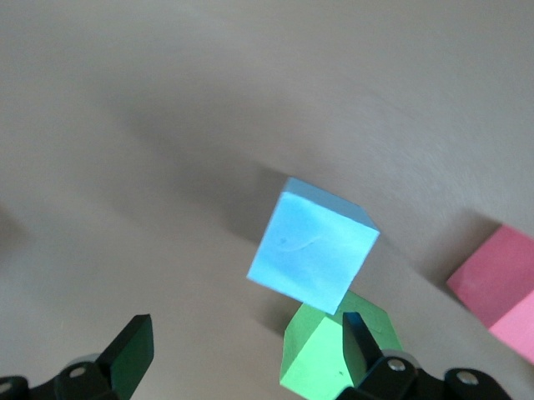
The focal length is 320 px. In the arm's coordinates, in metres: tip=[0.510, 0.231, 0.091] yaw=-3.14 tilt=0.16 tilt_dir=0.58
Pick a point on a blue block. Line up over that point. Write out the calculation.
Blue block: at (319, 237)
Where the gripper would land: (258, 286)
Error right in the image ≈ 0.036 m
Error up in the image ≈ 0.034 m
Image right, in the arm's axes = (cos(yaw), sin(yaw)) = (cos(-3.14), sin(-3.14)) = (-1.000, -0.002)
Image up, in the arm's axes = (-sin(yaw), cos(yaw)) = (0.002, -1.000)
Move = error right × image right + error up × image up = 0.036 × (-1.000, -0.002) + 0.034 × (0.002, -1.000) = (-0.036, -0.034) m
New position = tip + move = (0.510, 0.231) + (-0.036, -0.034) = (0.474, 0.197) m
Distance to move = √((-0.036)² + (-0.034)²) = 0.050 m
Already lined up (within 0.02 m)? 0.050 ≥ 0.02, so no
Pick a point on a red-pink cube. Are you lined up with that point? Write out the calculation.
Red-pink cube: at (494, 282)
Where the gripper would land: (258, 286)
Error right in the image ≈ 0.150 m
Error up in the image ≈ -0.003 m
Image right, in the arm's axes = (cos(yaw), sin(yaw)) = (cos(-3.14), sin(-3.14)) = (-1.000, -0.002)
Image up, in the arm's axes = (-sin(yaw), cos(yaw)) = (0.002, -1.000)
Move = error right × image right + error up × image up = 0.150 × (-1.000, -0.002) + (-0.003) × (0.002, -1.000) = (-0.150, 0.003) m
New position = tip + move = (0.510, 0.231) + (-0.150, 0.003) = (0.360, 0.234) m
Distance to move = √((-0.150)² + 0.003²) = 0.150 m
Lined up (within 0.02 m)? 0.150 ≥ 0.02, so no
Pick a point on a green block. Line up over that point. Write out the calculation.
Green block: at (314, 371)
Where the gripper would land: (258, 286)
Error right in the image ≈ 0.035 m
Error up in the image ≈ -0.060 m
Image right, in the arm's axes = (cos(yaw), sin(yaw)) = (cos(-3.14), sin(-3.14)) = (-1.000, -0.002)
Image up, in the arm's axes = (-sin(yaw), cos(yaw)) = (0.002, -1.000)
Move = error right × image right + error up × image up = 0.035 × (-1.000, -0.002) + (-0.060) × (0.002, -1.000) = (-0.035, 0.060) m
New position = tip + move = (0.510, 0.231) + (-0.035, 0.060) = (0.475, 0.291) m
Distance to move = √((-0.035)² + 0.060²) = 0.069 m
Already lined up (within 0.02 m)? 0.069 ≥ 0.02, so no
